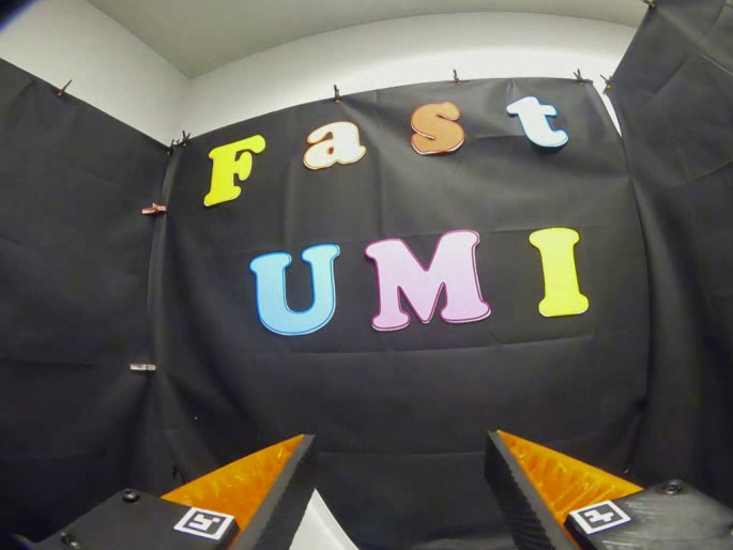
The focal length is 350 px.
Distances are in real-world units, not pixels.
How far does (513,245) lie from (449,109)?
0.72m

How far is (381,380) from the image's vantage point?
96.9 cm

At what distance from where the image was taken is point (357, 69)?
5.066 feet

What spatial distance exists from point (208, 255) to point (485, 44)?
182.2cm

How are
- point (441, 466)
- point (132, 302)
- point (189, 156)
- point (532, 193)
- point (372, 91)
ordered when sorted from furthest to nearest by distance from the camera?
point (189, 156) > point (372, 91) > point (132, 302) > point (532, 193) > point (441, 466)

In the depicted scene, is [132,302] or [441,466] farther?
[132,302]

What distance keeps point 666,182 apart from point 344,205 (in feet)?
3.60

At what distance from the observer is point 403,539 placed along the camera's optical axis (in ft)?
2.74

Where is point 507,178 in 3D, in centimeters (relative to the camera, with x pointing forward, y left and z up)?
(106.8, -46.4, 37.9)

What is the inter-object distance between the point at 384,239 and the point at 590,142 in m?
0.88

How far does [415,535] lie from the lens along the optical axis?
0.83 m

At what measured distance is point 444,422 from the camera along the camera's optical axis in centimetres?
89.0

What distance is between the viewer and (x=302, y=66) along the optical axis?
1.69 metres

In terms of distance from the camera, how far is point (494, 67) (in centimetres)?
132.0

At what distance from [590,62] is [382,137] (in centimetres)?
125.4

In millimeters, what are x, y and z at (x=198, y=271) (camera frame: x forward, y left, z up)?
(1273, 663, 23)

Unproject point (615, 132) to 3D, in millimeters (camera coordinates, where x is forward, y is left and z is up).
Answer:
(1004, -945, 664)

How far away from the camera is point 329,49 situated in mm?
1705

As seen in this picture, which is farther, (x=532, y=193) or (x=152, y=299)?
(x=152, y=299)

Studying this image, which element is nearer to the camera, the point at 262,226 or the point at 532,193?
the point at 532,193

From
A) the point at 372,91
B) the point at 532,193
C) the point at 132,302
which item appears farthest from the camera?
the point at 372,91

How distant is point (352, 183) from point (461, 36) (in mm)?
1318

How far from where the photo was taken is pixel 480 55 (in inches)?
54.45
